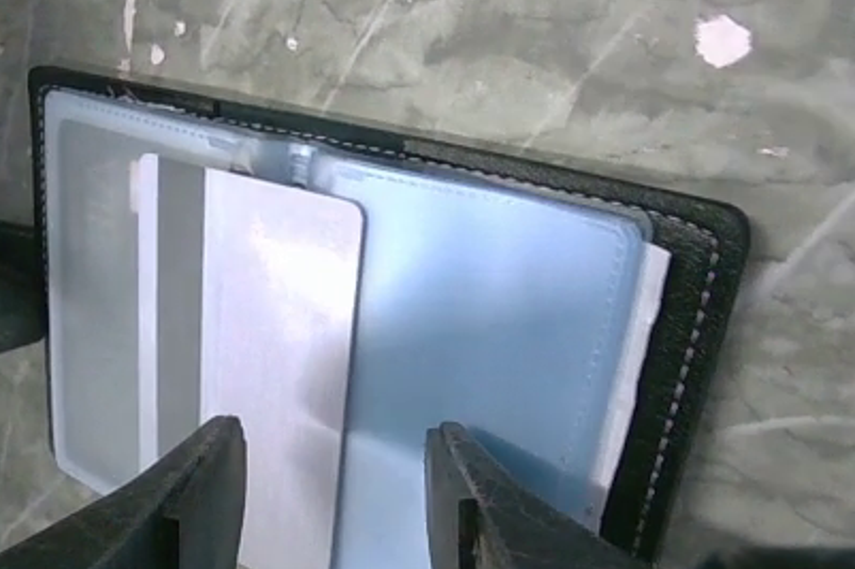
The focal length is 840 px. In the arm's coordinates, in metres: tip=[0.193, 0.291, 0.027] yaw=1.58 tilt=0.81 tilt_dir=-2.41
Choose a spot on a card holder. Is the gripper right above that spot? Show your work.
Card holder: pixel (704, 235)
Spot straight below the gripper: (380, 412)
Offset right in the picture ≈ 0.053 m
Offset up in the picture ≈ 0.039 m
Picture right, in the arm's axes = (cos(yaw), sin(yaw)) = (cos(1.58), sin(1.58)) = (-0.009, 1.000)
Picture up, in the arm's axes = (-sin(yaw), cos(yaw)) = (-1.000, -0.009)
Move = offset right × picture right + offset up × picture up = 0.053 × (-0.009, 1.000) + 0.039 × (-1.000, -0.009) = (-0.039, 0.053) m
Target = tip + move = (0.193, 0.291) + (-0.039, 0.053) = (0.154, 0.344) m
Length of the move = √((-0.039)² + 0.053²) = 0.066 m
Lined up (within 0.02 m)? 0.066 ≥ 0.02, so no
